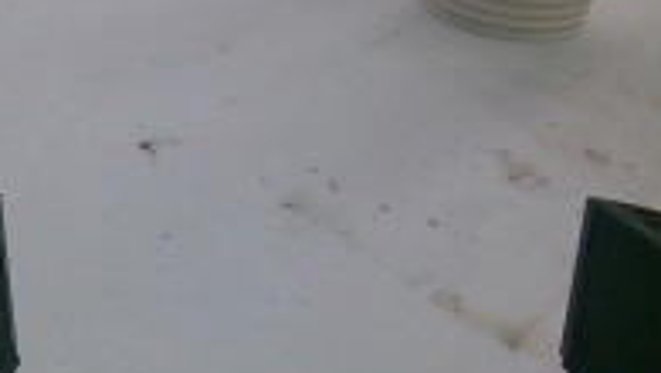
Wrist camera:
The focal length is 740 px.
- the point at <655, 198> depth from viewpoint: 24.3cm
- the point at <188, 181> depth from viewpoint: 21.5cm
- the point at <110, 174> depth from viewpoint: 21.1cm
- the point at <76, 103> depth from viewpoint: 24.3cm
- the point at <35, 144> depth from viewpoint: 21.9cm
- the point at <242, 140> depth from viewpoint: 23.7cm
